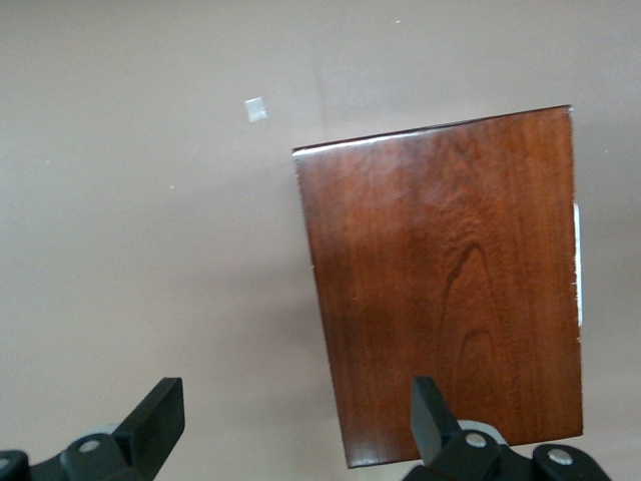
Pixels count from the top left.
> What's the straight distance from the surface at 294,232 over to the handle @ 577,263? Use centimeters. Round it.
Approximately 36 centimeters
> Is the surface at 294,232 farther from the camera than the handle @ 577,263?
Yes
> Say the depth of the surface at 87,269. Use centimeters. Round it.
Approximately 59 centimeters
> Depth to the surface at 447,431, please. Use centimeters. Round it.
Approximately 11 centimeters
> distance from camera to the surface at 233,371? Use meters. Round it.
Approximately 0.62 meters
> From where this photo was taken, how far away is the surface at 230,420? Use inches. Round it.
Approximately 25 inches
